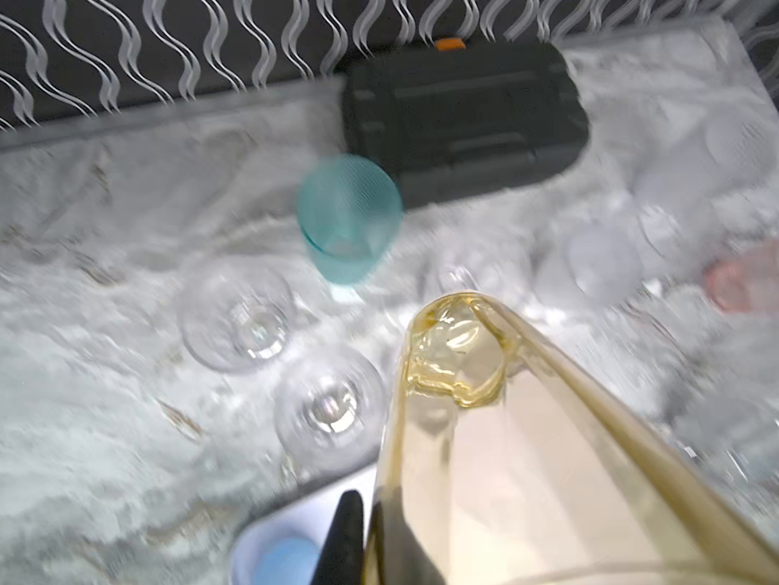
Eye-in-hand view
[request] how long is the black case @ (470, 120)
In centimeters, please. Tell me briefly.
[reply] Along its longest axis, the black case @ (470, 120) measures 24.4 cm.
